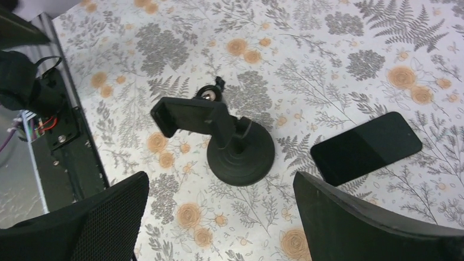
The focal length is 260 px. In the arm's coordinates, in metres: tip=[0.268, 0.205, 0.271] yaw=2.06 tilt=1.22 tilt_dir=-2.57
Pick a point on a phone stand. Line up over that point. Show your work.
Phone stand: at (240, 149)
Where the gripper would land: (261, 212)
Offset right in the picture ≈ -0.025 m
Offset up in the picture ≈ 0.096 m
Picture right, in the arm's axes = (cos(yaw), sin(yaw)) = (cos(2.06), sin(2.06)) = (-0.470, 0.883)
Picture up, in the arm's axes = (-sin(yaw), cos(yaw)) = (-0.883, -0.470)
Move = offset right * picture right + offset up * picture up = -0.025 * (-0.470, 0.883) + 0.096 * (-0.883, -0.470) = (-0.073, -0.067) m
New position = tip + move = (0.268, 0.205) + (-0.073, -0.067) = (0.195, 0.138) m
Length of the move = sqrt((-0.073)^2 + (-0.067)^2) = 0.099 m
Lined up to begin with (within 0.02 m)? 0.099 >= 0.02, so no
